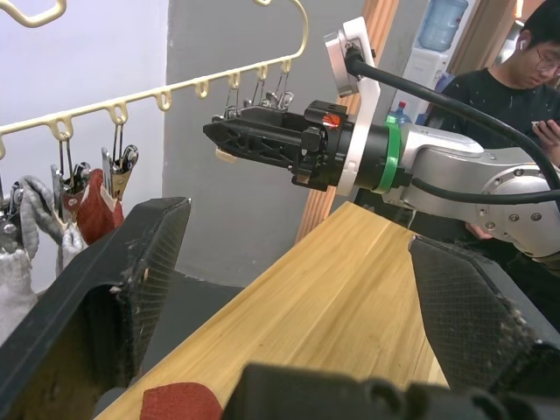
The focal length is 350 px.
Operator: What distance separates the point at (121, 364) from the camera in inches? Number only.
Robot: 3
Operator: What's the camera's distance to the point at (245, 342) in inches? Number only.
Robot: 15
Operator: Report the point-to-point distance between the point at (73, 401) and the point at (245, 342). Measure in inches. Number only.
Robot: 14
